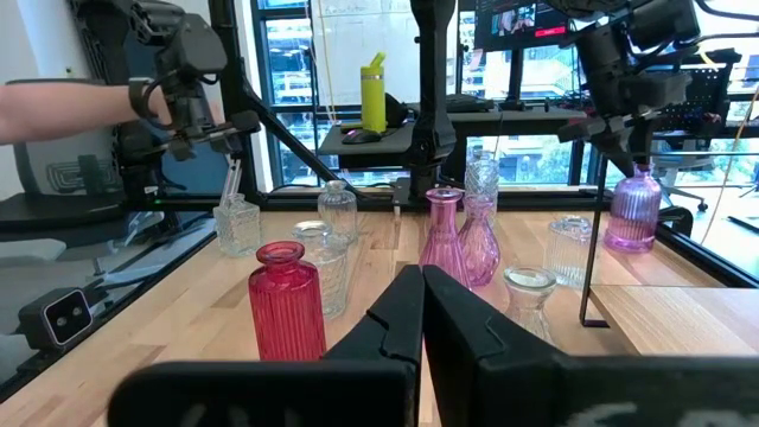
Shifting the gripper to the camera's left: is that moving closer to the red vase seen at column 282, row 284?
Yes
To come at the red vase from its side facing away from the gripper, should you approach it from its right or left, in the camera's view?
Left
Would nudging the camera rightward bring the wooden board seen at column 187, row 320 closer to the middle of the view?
No
